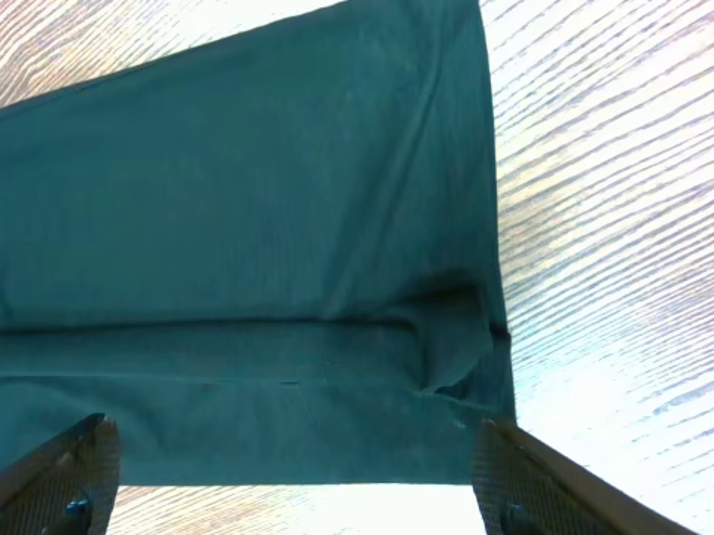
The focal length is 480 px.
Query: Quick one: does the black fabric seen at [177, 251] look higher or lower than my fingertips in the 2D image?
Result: higher
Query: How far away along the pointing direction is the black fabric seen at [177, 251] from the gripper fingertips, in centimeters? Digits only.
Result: 21.9
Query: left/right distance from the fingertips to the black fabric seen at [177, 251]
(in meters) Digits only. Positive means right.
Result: -0.078
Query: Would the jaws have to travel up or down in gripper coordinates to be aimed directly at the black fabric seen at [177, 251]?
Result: down
